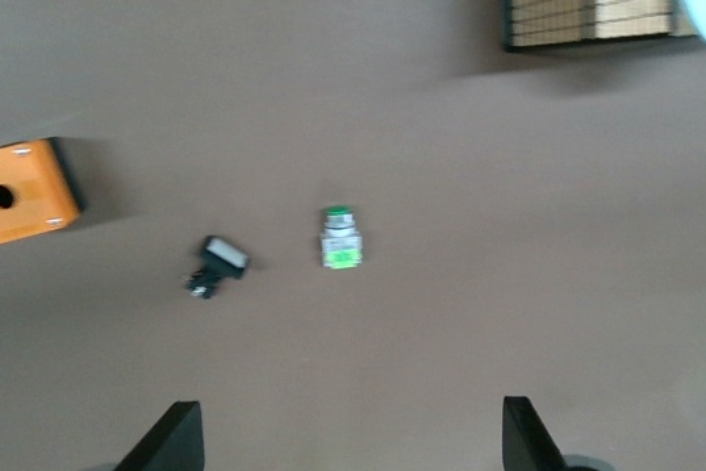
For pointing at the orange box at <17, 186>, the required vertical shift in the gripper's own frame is up.
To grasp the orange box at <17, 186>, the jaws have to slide left.
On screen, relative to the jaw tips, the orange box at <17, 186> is higher.
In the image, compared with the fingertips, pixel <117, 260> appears higher.
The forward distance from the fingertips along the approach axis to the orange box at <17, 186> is 0.272 m.
